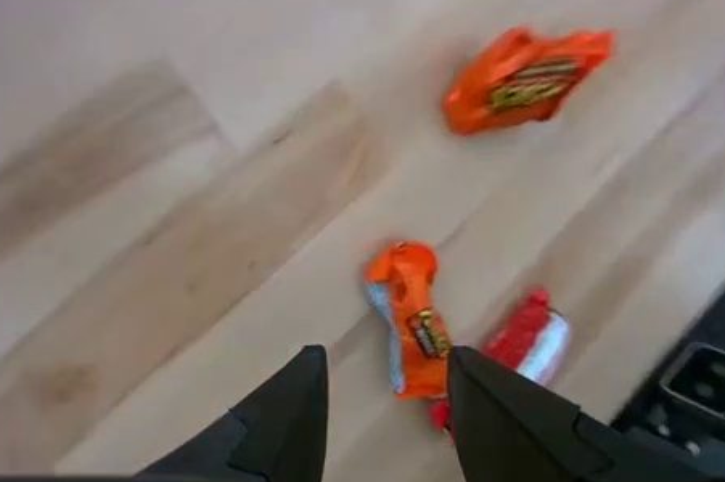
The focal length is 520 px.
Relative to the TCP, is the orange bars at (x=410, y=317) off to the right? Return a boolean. True
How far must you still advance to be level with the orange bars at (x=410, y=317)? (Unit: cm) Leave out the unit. 10.0
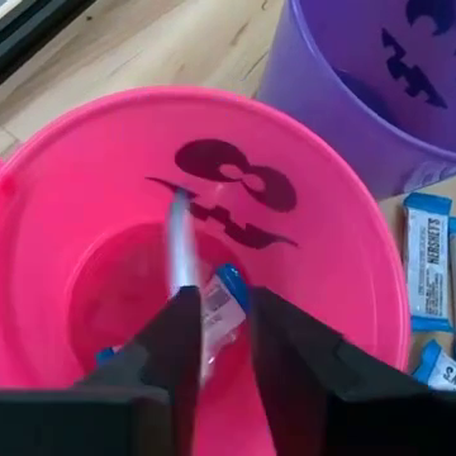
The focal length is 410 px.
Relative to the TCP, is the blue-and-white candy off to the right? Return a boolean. True
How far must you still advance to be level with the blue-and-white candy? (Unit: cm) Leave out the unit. 11.0
